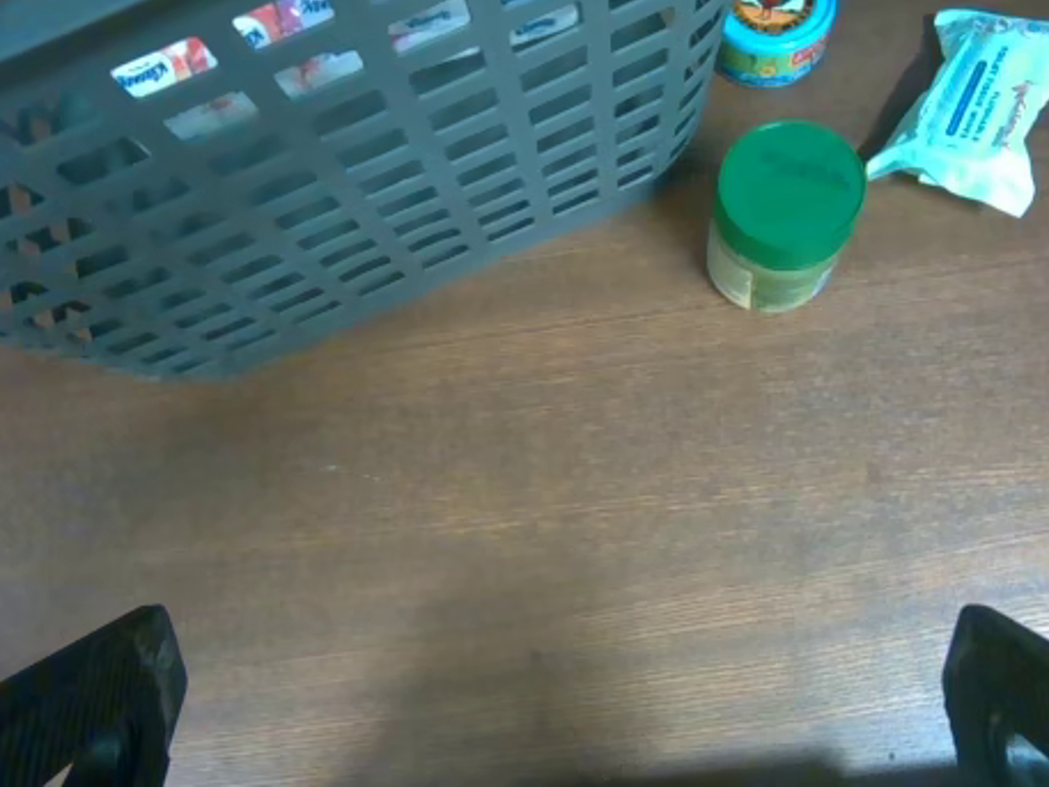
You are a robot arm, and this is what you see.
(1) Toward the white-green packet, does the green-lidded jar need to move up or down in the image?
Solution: Up
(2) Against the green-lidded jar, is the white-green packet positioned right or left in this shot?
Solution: Right
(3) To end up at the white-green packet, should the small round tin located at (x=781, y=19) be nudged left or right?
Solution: Right
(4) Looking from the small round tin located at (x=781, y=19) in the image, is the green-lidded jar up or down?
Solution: Down
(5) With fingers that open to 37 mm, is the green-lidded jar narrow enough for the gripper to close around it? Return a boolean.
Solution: False
